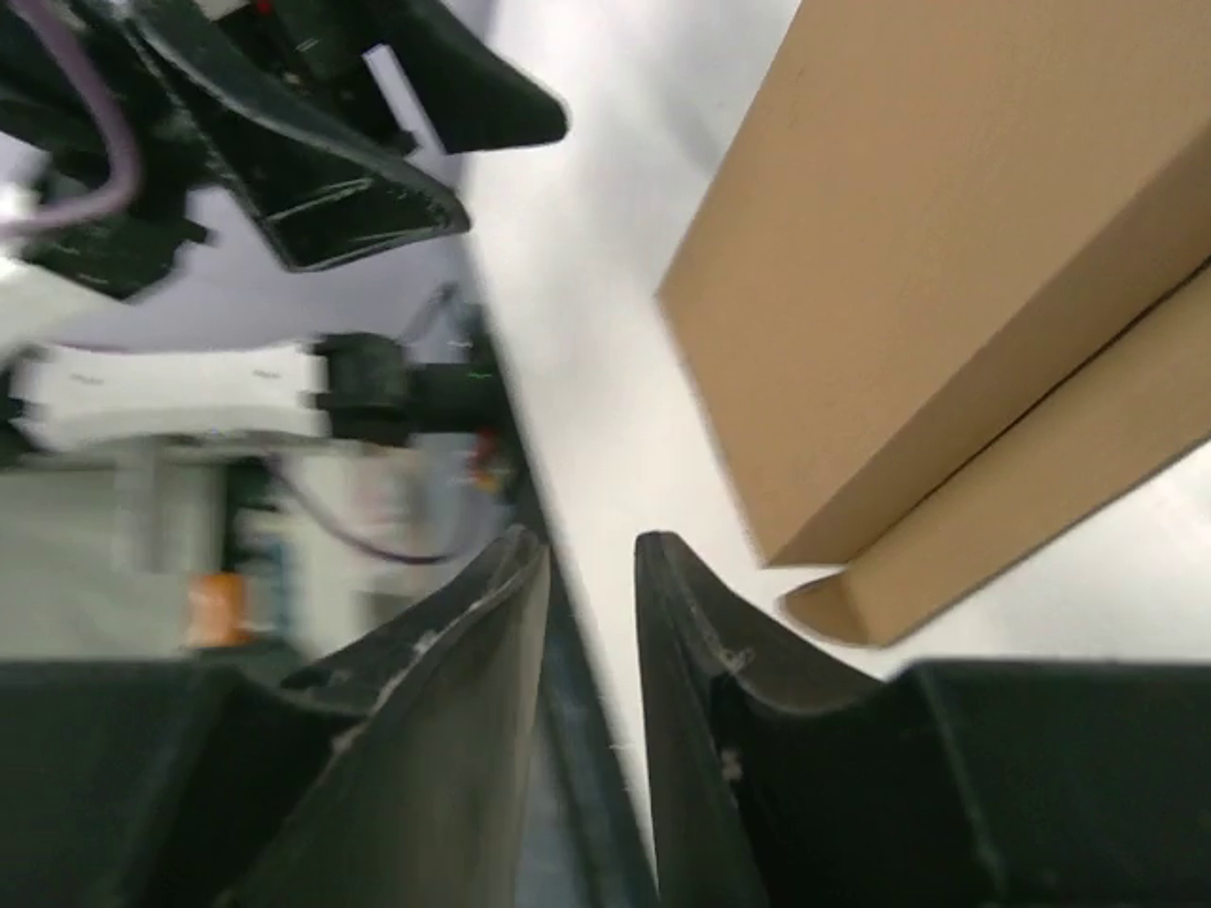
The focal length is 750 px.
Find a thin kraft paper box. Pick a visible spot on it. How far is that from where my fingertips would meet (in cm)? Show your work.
Where the fingertips would meet: at (590, 541), depth ≈ 14.9 cm
Thin kraft paper box: at (1132, 411), depth ≈ 17.3 cm
Forward = object depth − fingertip depth = 17.3 − 14.9 = 2.4 cm
Right of the fingertips ≈ 12.5 cm
Down from the fingertips ≈ -2.7 cm
Distance = √(forward² + right² + down²) = √(2.4² + 12.5² + (-2.7)²) = 13.0 cm
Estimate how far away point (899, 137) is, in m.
0.195
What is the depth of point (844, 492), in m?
0.218
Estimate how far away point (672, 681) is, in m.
0.088
